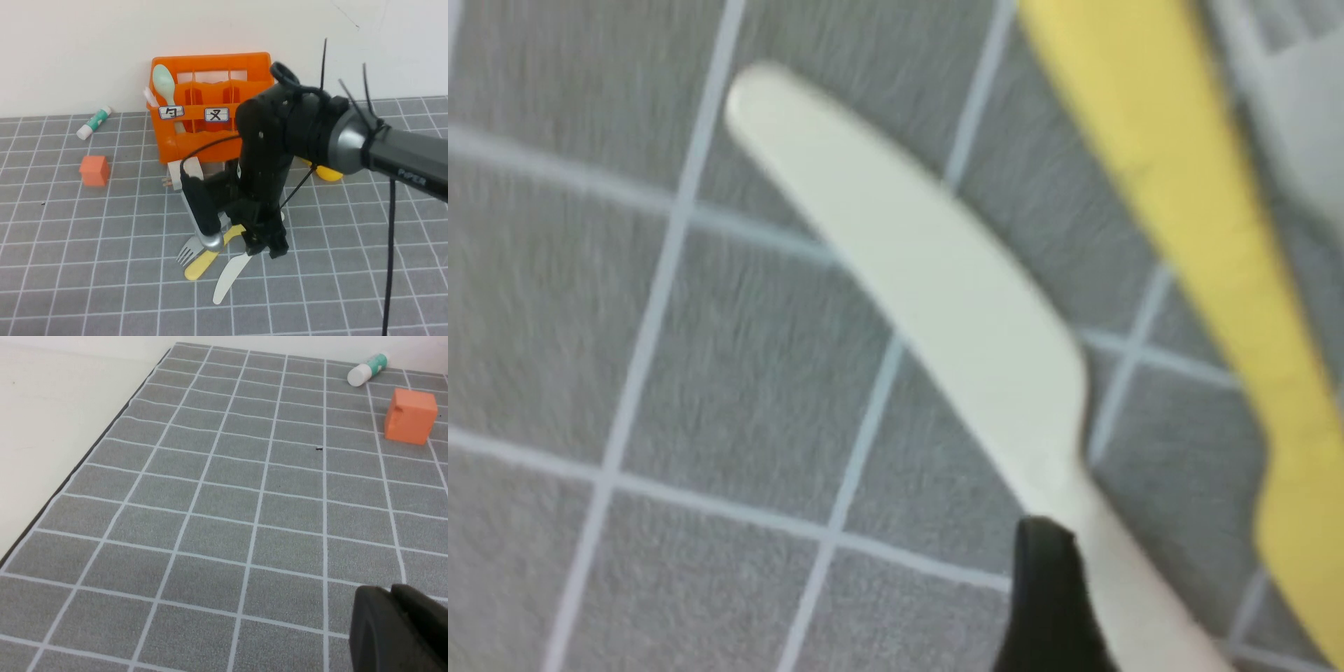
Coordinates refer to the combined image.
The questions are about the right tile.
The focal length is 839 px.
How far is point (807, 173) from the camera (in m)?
0.132
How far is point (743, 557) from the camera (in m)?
0.149
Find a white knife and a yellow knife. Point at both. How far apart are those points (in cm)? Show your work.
White knife: at (924, 294), depth ≈ 13.8 cm
Yellow knife: at (1190, 196), depth ≈ 13.6 cm
Gap in the image plane ≈ 4.5 cm
Depth gap = 13.8 − 13.6 = 0.2 cm
Distance = √(gap in the image plane² + depth gap²) = √(4.5² + 0.2²) = 4.5 cm
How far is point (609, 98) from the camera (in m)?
0.127
